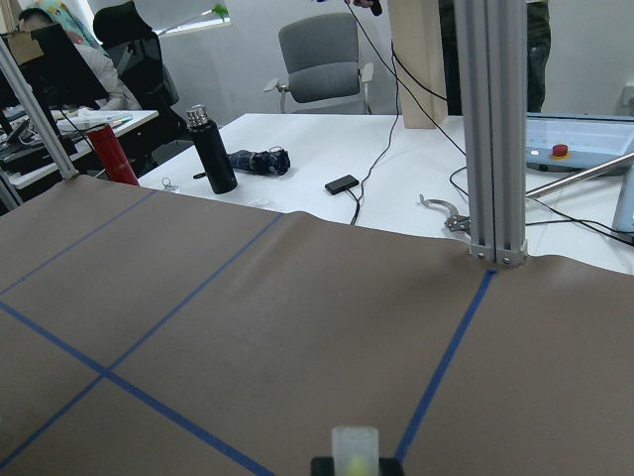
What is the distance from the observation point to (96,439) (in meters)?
0.527

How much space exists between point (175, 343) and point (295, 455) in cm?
25.8

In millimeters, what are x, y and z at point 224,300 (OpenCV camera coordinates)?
(-139, 97, 686)

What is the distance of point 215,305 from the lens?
2.230ft

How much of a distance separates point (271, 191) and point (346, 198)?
0.725 ft

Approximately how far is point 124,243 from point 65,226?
0.239 m

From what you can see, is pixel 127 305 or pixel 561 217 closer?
pixel 127 305

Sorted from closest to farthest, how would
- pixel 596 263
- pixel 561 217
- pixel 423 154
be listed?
1. pixel 596 263
2. pixel 561 217
3. pixel 423 154

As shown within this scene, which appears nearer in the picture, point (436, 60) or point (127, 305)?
point (127, 305)

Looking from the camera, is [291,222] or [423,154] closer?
[291,222]

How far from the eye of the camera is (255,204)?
3.736 feet

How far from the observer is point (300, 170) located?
1.247 metres

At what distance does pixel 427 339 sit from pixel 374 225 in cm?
43.6

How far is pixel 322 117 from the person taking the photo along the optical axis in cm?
154.7

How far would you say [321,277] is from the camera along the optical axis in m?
0.676

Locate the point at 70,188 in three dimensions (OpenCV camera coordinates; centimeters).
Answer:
(-67.3, -12.9, 124.6)

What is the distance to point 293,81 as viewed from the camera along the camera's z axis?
258.6cm

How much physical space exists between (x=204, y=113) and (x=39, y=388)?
2.421 feet

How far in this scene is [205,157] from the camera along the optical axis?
1182 mm

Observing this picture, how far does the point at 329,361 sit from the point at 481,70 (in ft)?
1.194

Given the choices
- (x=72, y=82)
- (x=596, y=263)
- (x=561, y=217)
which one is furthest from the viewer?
(x=72, y=82)

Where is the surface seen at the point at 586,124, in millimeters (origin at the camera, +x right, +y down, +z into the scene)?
(602, -249, 1017)

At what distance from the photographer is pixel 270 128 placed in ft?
5.156
